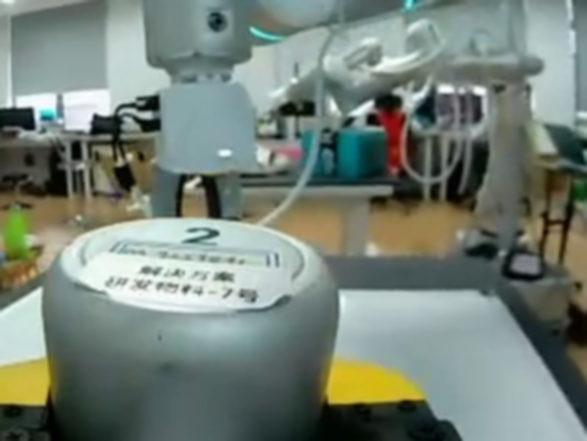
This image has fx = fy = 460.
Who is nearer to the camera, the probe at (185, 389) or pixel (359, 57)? the probe at (185, 389)
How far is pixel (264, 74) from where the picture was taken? about 4.9 m
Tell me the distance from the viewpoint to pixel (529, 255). about 2.0 m
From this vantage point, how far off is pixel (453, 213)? about 4.1 m
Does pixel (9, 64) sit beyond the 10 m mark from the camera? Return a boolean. false
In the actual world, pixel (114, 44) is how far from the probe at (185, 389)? about 5.7 m
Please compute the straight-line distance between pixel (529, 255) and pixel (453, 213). about 2.2 m
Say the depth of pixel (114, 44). about 4.9 m
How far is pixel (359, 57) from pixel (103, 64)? about 3.8 m
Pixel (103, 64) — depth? about 4.9 m
